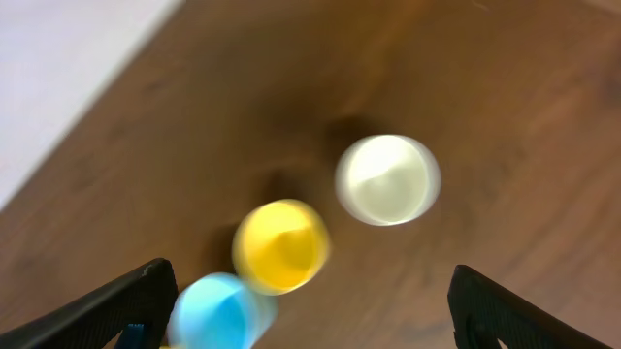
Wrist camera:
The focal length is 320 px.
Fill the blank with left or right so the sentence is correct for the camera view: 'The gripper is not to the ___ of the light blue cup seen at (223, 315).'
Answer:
left
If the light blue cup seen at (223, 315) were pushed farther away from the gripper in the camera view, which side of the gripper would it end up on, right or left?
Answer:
left
